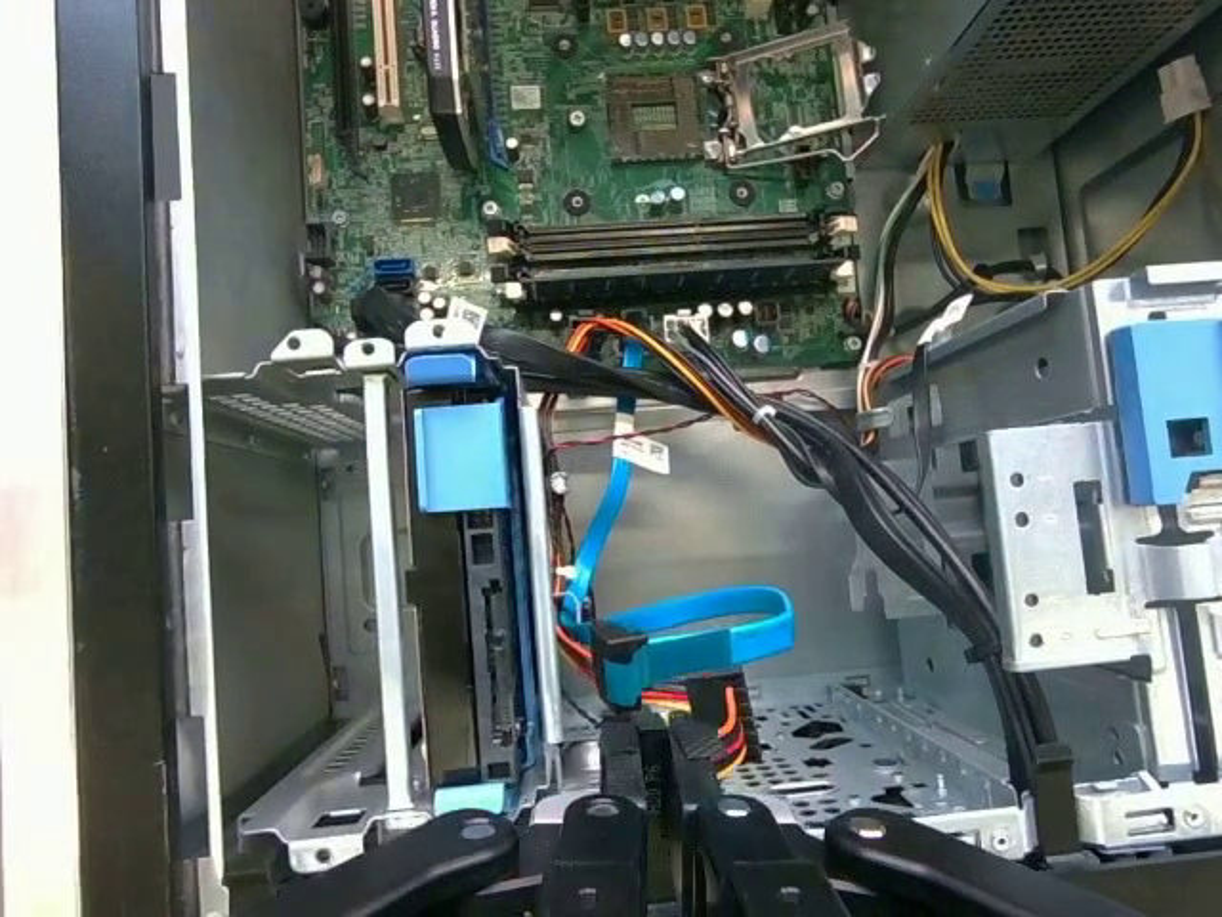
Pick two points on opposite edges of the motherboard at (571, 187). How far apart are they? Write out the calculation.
Actual size ≈ 24.4 cm
Opposite edges: (308, 187), (850, 187)
Size in the image = 850 − 308 = 542 px
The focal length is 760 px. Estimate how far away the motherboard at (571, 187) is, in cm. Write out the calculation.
Depth = focal length × actual size / size in the image = 760 × 24.4 / 542 = 34.2 cm
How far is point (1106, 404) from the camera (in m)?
0.196
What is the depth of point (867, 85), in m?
0.323
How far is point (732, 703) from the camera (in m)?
0.194
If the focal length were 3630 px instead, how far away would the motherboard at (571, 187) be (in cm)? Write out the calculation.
Depth = focal length × actual size / size in the image = 3630 × 24.4 / 542 = 163.4 cm
